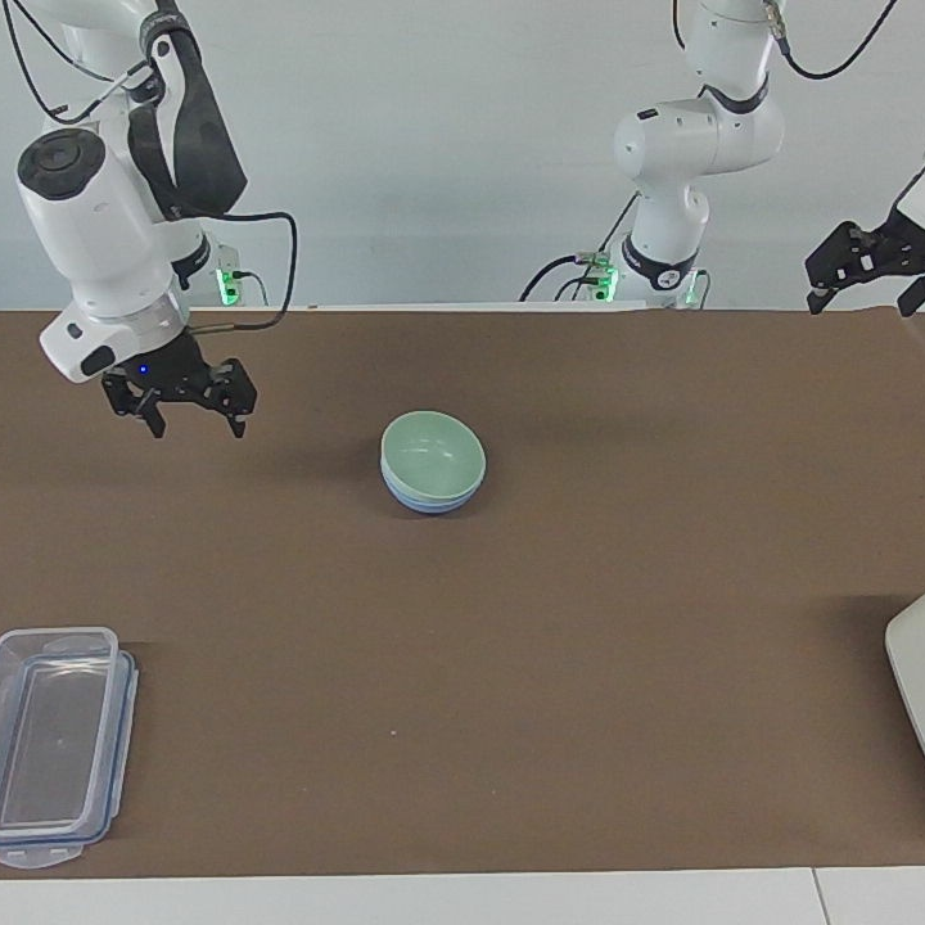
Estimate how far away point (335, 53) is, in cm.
154.1
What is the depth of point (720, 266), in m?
2.02
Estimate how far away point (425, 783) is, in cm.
83.7
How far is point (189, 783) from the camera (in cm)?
83.3
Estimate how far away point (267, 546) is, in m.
1.00
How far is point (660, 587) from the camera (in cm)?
97.4
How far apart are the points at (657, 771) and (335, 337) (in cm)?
74.3
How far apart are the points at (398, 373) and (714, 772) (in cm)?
66.5
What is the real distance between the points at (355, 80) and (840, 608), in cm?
130.5
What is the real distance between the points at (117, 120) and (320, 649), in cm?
58.4
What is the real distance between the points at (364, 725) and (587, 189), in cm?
140.1
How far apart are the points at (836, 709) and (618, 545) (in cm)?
30.1
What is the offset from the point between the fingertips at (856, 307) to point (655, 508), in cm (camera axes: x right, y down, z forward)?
-10.9, 21.0, 28.3
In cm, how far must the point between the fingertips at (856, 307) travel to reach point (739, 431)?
37.0
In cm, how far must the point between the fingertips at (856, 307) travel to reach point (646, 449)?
37.9
